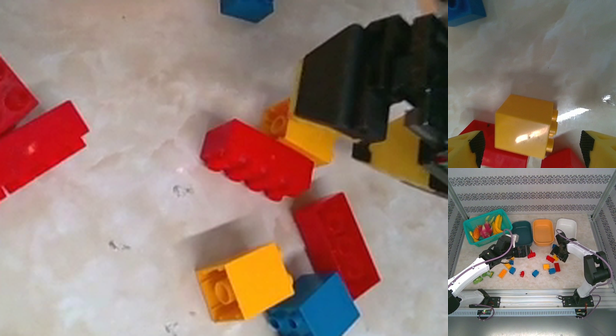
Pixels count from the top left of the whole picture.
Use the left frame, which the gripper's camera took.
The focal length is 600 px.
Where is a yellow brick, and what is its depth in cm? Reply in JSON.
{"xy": [246, 283], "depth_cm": 32.5}
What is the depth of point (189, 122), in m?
0.37
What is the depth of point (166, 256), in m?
0.34
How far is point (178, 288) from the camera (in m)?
0.34
